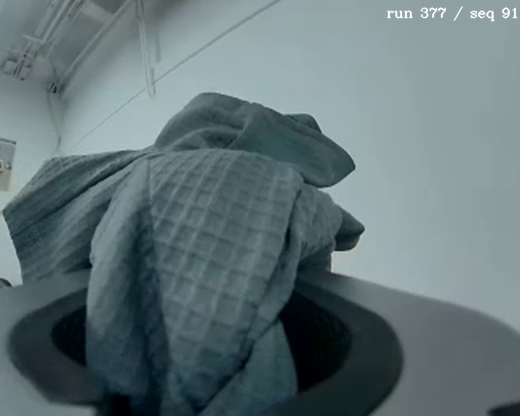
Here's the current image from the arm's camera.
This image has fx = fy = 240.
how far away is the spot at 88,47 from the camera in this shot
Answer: 1.64 m
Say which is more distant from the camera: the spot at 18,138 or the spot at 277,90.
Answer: the spot at 18,138
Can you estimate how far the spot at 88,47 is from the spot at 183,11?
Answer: 1.28 m
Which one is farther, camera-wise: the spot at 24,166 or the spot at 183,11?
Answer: the spot at 24,166
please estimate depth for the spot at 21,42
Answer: 1.32 m
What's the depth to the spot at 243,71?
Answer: 1.00 m
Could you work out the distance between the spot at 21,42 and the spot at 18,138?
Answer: 1.09 m
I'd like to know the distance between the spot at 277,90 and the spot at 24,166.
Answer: 2.73 m
